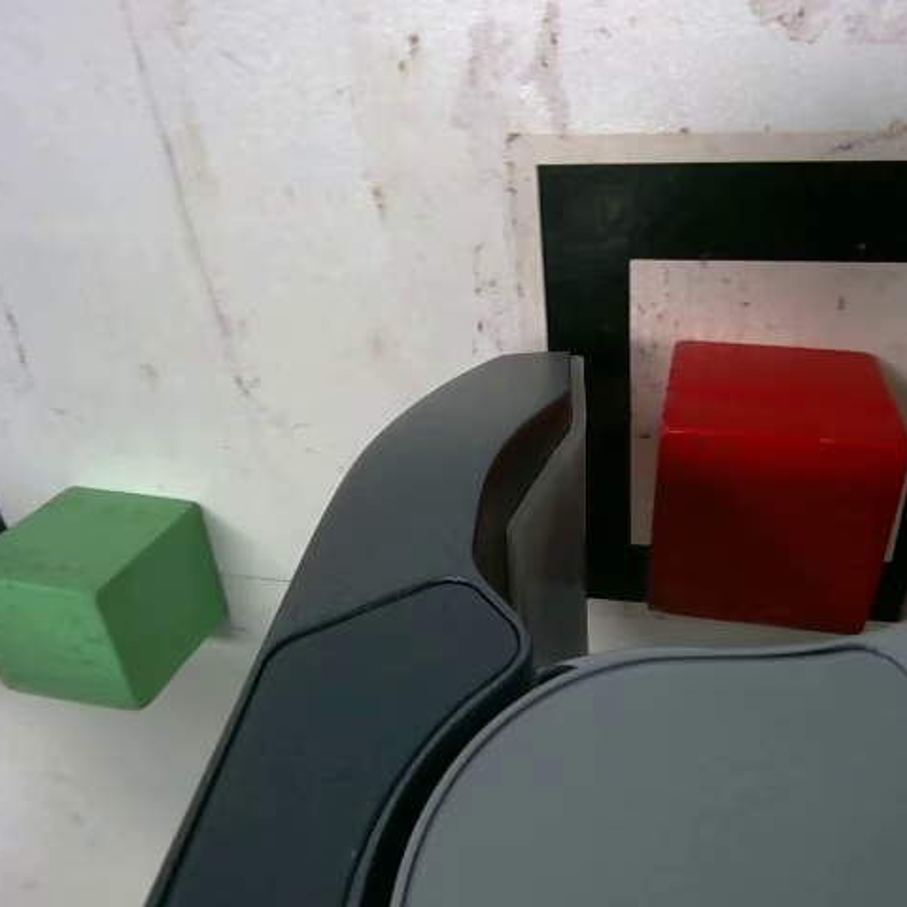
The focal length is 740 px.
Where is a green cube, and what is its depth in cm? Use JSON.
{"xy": [87, 590], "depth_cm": 16.8}
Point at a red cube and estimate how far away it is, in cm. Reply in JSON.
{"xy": [775, 482], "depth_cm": 12.0}
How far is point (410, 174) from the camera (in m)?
0.145
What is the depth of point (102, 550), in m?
0.180
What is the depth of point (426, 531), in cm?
8.3
